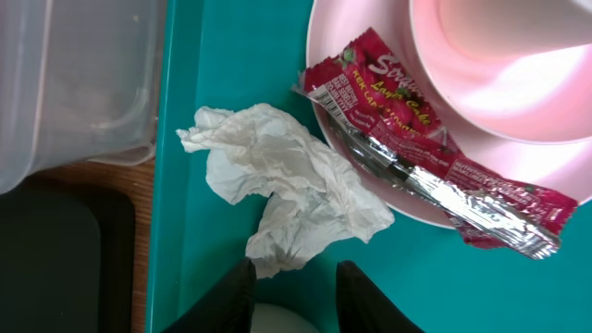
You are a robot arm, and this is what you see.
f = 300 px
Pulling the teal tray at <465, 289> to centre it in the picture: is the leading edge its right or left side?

Left.

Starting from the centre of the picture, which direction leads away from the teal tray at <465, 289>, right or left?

Left.

